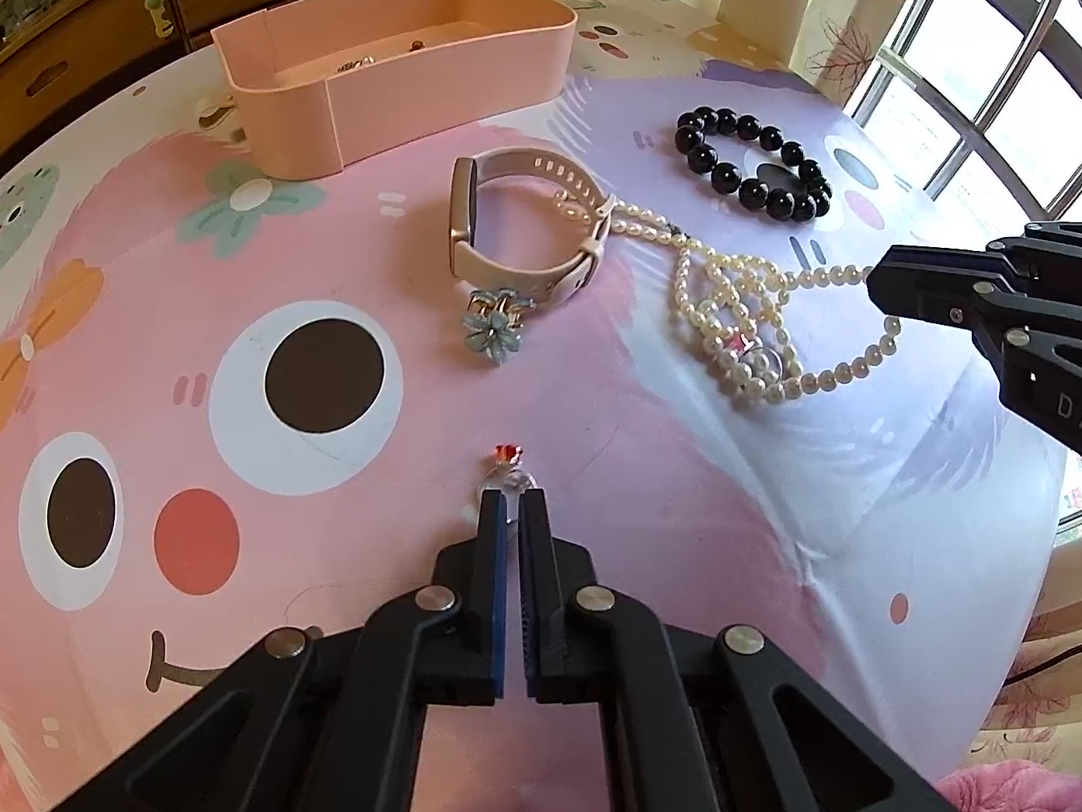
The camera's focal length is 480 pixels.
### Estimate the distance between the camera and the pink tray. [mm] Roughly is fine. Answer in a sentence.
Along the camera's viewing axis, the pink tray is 172 millimeters out.

### Determine the physical width of the flower charm @ (493, 315). [mm] Roughly is fine. Answer in a sentence.
From the image, the width of the flower charm @ (493, 315) is estimated at 18 millimeters.

